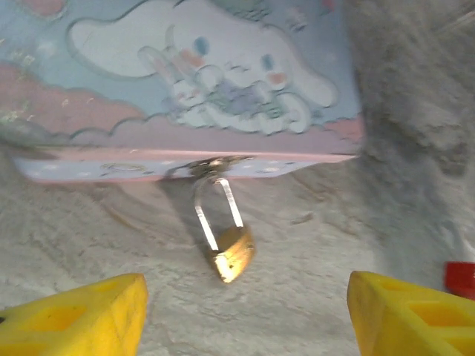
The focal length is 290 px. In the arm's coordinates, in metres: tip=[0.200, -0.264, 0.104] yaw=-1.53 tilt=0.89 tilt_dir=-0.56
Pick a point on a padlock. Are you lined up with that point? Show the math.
Padlock: pixel (228, 256)
Going straight down, the gripper lands at: (155, 272)
Gap right in the image ≈ 0.036 m
Gap up in the image ≈ 0.009 m
Image right, in the arm's axes = (cos(yaw), sin(yaw)) = (cos(-1.53), sin(-1.53)) = (0.041, -0.999)
Image up, in the arm's axes = (-sin(yaw), cos(yaw)) = (0.999, 0.041)
Move = gap right × image right + gap up × image up = 0.036 × (0.041, -0.999) + 0.009 × (0.999, 0.041) = (0.010, -0.036) m
New position = tip + move = (0.200, -0.264) + (0.010, -0.036) = (0.210, -0.300) m
Length of the move = √(0.010² + (-0.036)²) = 0.037 m
Lined up (within 0.02 m)? 0.037 ≥ 0.02, so no
